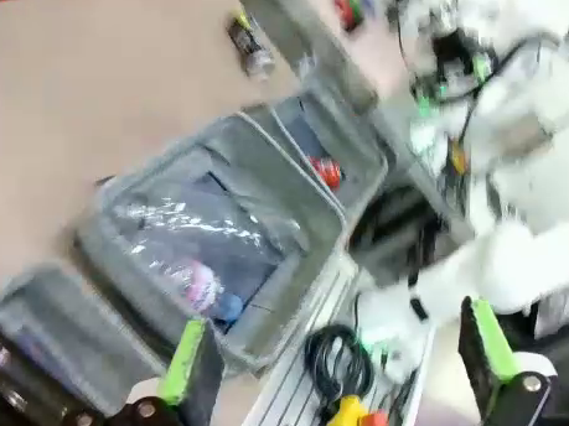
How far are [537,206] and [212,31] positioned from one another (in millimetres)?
2719

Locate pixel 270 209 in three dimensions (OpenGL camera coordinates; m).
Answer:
(-0.020, 0.004, -0.639)

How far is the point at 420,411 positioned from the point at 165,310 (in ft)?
2.262

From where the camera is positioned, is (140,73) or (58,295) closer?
(58,295)

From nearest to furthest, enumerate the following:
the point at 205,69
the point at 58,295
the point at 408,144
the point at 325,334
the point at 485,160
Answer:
the point at 58,295
the point at 205,69
the point at 325,334
the point at 408,144
the point at 485,160

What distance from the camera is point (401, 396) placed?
88.3 centimetres

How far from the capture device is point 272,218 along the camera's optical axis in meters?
0.638

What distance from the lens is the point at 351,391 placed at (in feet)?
2.618

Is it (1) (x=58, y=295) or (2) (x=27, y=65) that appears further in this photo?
(2) (x=27, y=65)

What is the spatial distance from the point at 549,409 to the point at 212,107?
676 mm

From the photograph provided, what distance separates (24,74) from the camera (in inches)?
18.14

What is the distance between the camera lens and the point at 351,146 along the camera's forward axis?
0.914 metres

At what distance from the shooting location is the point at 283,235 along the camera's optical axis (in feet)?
2.099

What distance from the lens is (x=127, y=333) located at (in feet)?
1.097

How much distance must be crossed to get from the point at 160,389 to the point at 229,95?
69.3cm

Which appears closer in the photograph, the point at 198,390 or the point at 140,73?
the point at 198,390

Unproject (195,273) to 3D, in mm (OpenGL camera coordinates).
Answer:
(-91, -61, -447)

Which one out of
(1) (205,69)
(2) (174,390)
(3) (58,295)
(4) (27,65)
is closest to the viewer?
(2) (174,390)

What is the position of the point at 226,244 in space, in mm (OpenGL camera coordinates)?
(-75, -41, -574)

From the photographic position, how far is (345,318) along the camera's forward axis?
917mm

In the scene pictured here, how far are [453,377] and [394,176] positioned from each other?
1059 millimetres

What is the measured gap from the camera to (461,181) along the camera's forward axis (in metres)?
2.074

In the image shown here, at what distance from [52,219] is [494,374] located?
43.1 cm
